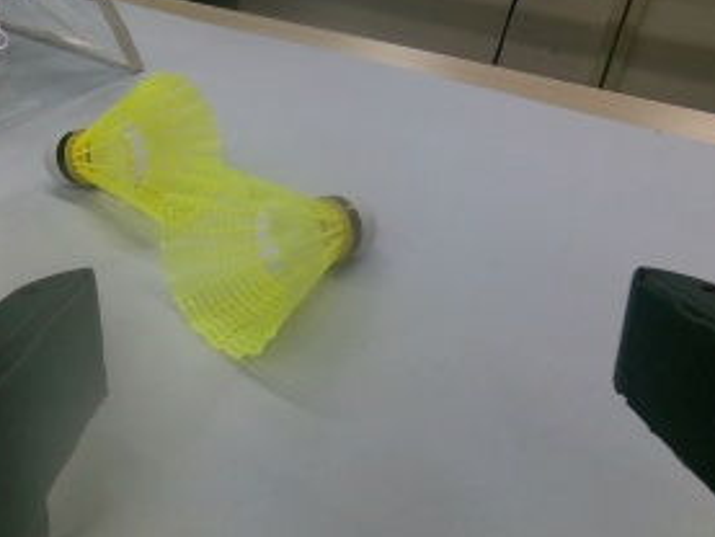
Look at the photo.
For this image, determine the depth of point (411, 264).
23.3 centimetres

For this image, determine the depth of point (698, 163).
30.8 centimetres

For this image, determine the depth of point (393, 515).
15.2 centimetres

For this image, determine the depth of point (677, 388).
8.5 centimetres

